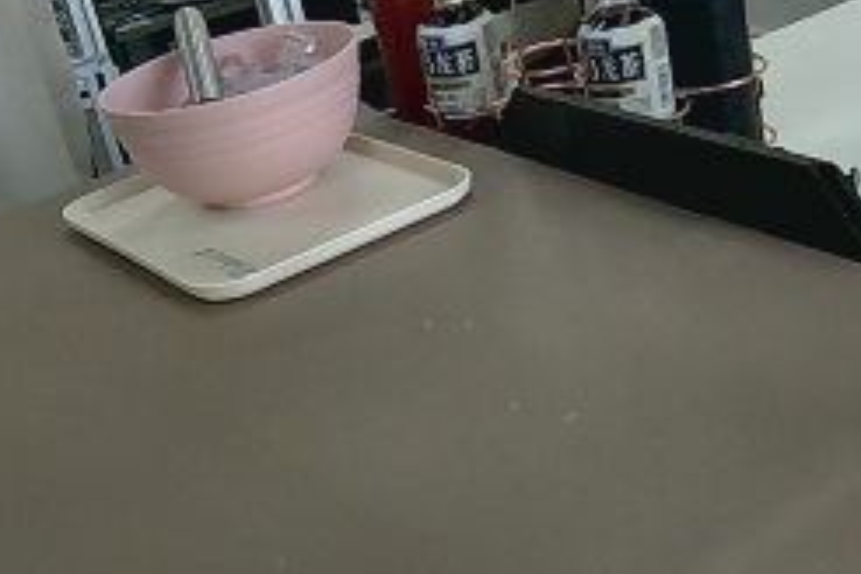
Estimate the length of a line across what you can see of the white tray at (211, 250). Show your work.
Actual size ≈ 27.0 cm
Edge pixels: (112, 248), (467, 186)
Size in the image = √((467 − 112)² + (248 − 186)²) = 360 px
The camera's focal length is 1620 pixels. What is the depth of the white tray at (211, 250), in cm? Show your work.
Distance = focal length × actual size / size in the image = 1620 × 27.0 / 360 = 121.5 cm
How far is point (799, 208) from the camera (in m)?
0.926
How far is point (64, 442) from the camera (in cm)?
91.8
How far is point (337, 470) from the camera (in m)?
0.815
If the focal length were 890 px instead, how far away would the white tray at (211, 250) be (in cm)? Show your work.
Distance = focal length × actual size / size in the image = 890 × 27.0 / 360 = 66.8 cm
